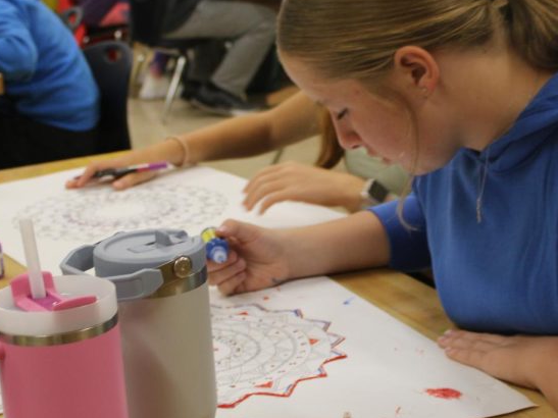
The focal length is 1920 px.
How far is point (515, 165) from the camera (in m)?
1.938
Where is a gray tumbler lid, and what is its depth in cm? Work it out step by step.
Position in the image: (144, 262)
Edge pixels: (60, 263), (204, 263)
Span in pixels = 204 - 60 = 144 px
True span ≈ 11.4 cm
Distance from the camera = focal length · true span / span in pixels = 1920 · 11.4 / 144 = 152.0 cm
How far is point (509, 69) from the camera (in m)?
1.914
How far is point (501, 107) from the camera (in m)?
1.915
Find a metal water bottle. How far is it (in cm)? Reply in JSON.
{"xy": [161, 361], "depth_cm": 153.6}
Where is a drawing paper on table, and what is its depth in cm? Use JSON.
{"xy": [112, 207], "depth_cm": 267.4}
